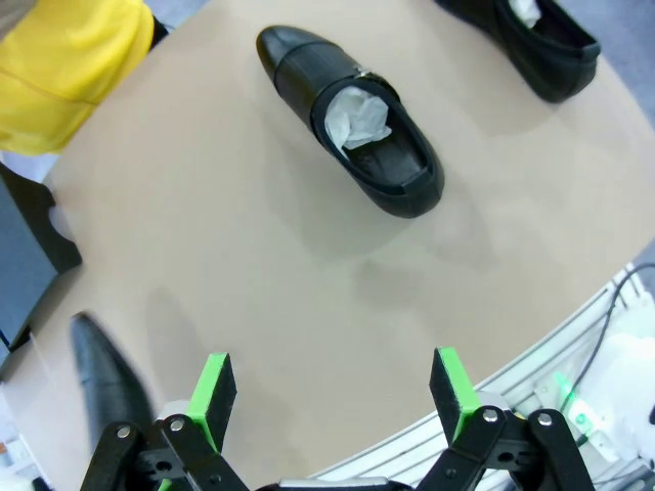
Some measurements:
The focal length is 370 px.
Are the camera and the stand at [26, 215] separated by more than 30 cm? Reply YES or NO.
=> YES
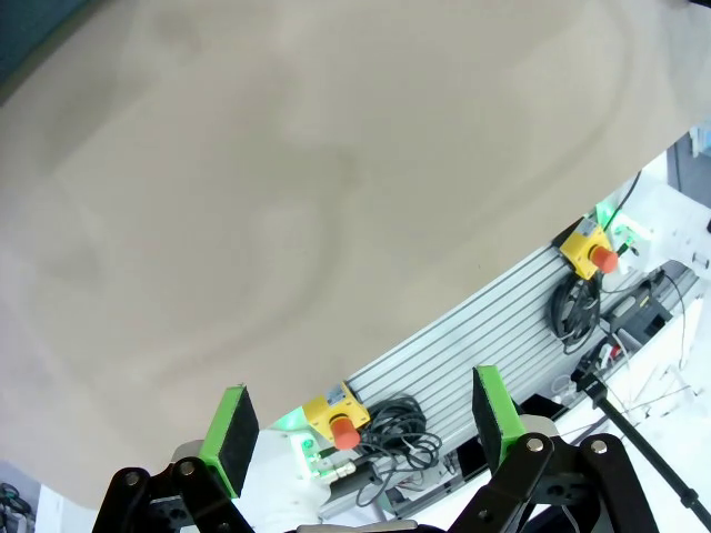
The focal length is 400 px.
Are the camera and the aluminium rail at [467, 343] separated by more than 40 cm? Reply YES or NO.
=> YES
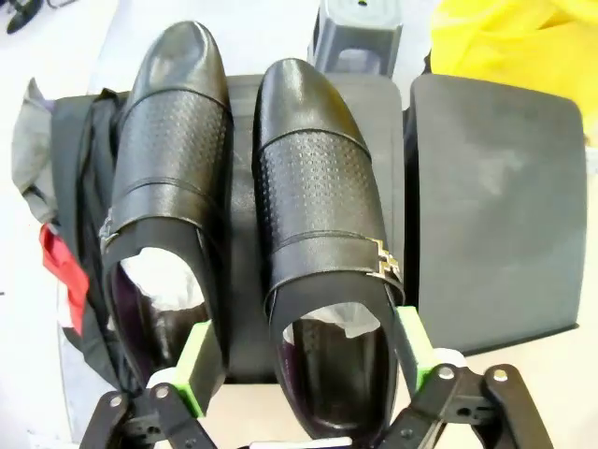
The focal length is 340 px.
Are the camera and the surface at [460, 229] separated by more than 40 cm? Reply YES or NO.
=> NO
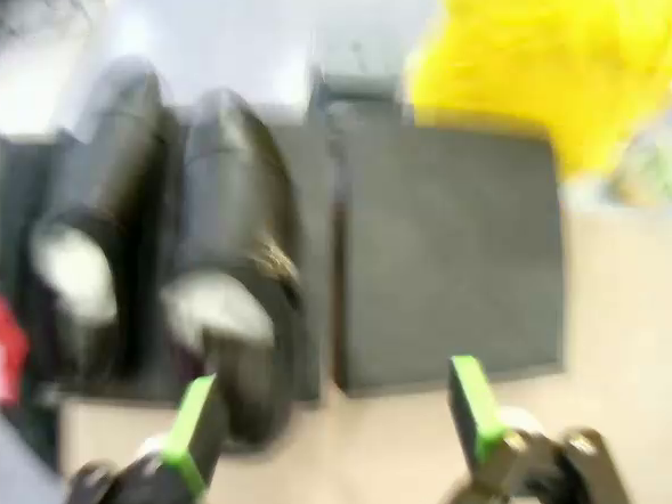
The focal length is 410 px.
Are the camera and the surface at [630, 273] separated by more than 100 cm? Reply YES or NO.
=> NO
